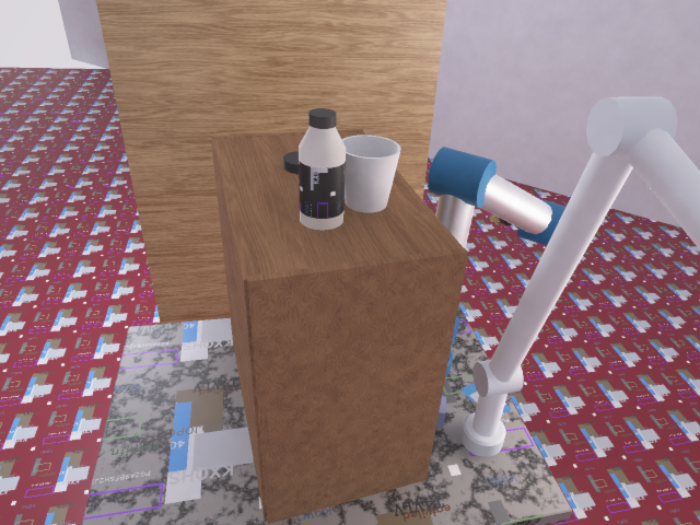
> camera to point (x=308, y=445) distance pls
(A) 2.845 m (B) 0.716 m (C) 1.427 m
B
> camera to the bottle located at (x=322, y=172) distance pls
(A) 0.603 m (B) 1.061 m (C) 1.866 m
A
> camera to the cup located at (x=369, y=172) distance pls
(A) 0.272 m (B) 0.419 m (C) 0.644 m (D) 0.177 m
C
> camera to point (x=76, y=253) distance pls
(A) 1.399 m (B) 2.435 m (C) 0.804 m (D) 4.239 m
B
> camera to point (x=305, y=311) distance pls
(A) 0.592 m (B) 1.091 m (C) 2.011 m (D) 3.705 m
A
